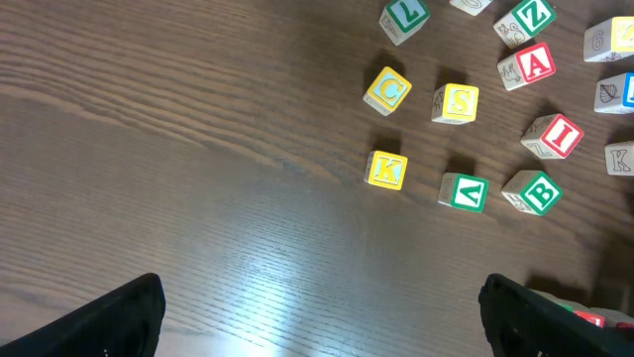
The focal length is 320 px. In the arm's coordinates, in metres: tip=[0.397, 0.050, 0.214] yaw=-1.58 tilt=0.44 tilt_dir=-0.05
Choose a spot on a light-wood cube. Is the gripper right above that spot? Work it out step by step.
Light-wood cube: pixel (454, 105)
Spot straight below the gripper: (313, 209)
Offset right in the image ≈ 0.122 m
Offset up in the image ≈ 0.096 m
Image right, in the arm's axes = (cos(yaw), sin(yaw)) = (cos(-1.58), sin(-1.58)) = (-0.009, -1.000)
Image up, in the arm's axes = (-sin(yaw), cos(yaw)) = (1.000, -0.009)
Move = offset right × image right + offset up × image up = 0.122 × (-0.009, -1.000) + 0.096 × (1.000, -0.009) = (0.095, -0.123) m
Goal = tip + move = (0.397, 0.050) + (0.095, -0.123) = (0.492, -0.073) m
Distance to move = √(0.095² + (-0.123)²) = 0.155 m
Lined up (within 0.02 m)? 0.155 ≥ 0.02, so no
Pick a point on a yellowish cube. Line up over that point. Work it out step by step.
Yellowish cube: pixel (386, 167)
Spot straight below the gripper: (313, 209)
Offset right in the image ≈ 0.064 m
Offset up in the image ≈ 0.042 m
Image right, in the arm's axes = (cos(yaw), sin(yaw)) = (cos(-1.58), sin(-1.58)) = (-0.009, -1.000)
Image up, in the arm's axes = (-sin(yaw), cos(yaw)) = (1.000, -0.009)
Move = offset right × image right + offset up × image up = 0.064 × (-0.009, -1.000) + 0.042 × (1.000, -0.009) = (0.041, -0.064) m
Goal = tip + move = (0.397, 0.050) + (0.041, -0.064) = (0.438, -0.014) m
Distance to move = √(0.041² + (-0.064)²) = 0.076 m
Lined up to begin with (within 0.02 m)? 0.076 ≥ 0.02, so no
